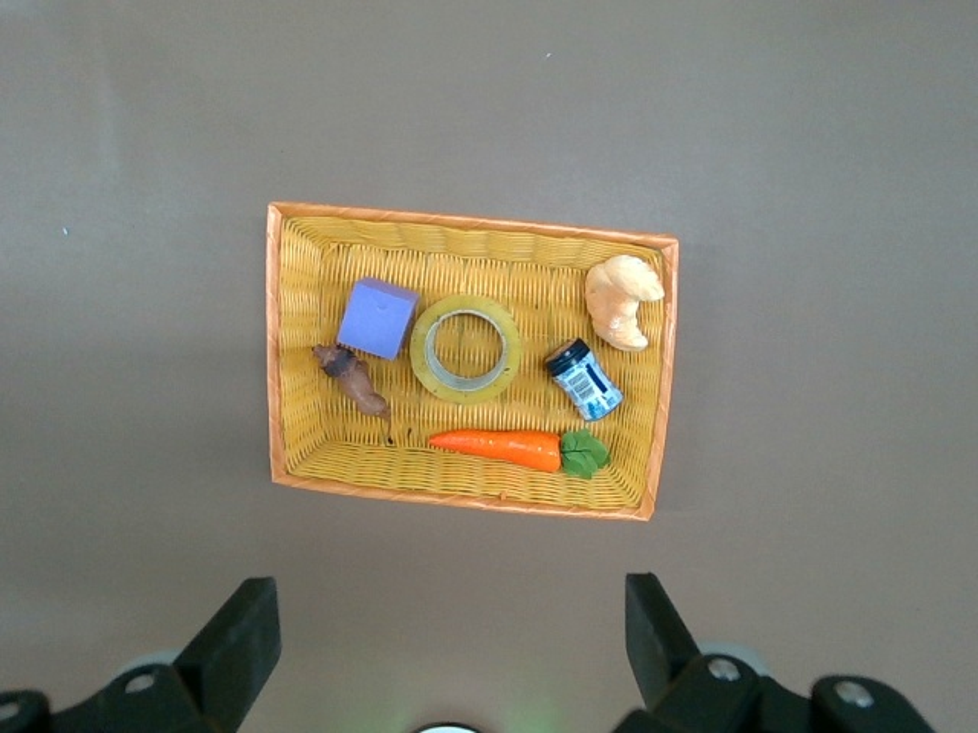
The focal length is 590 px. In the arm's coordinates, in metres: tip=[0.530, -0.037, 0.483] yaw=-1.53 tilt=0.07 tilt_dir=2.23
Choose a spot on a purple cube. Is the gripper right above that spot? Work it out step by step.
Purple cube: at (378, 313)
Where the gripper would land: (502, 359)
Offset right in the picture ≈ -0.118 m
Offset up in the picture ≈ 0.049 m
Picture right, in the arm's axes = (cos(yaw), sin(yaw)) = (cos(-1.53), sin(-1.53)) = (0.041, -0.999)
Picture up, in the arm's axes = (-sin(yaw), cos(yaw)) = (0.999, 0.041)
Move = offset right × picture right + offset up × picture up = -0.118 × (0.041, -0.999) + 0.049 × (0.999, 0.041) = (0.044, 0.120) m
Goal = tip + move = (0.530, -0.037) + (0.044, 0.120) = (0.574, 0.083) m
Distance to move = √(0.044² + 0.120²) = 0.128 m
Lined up (within 0.02 m)? 0.128 ≥ 0.02, so no
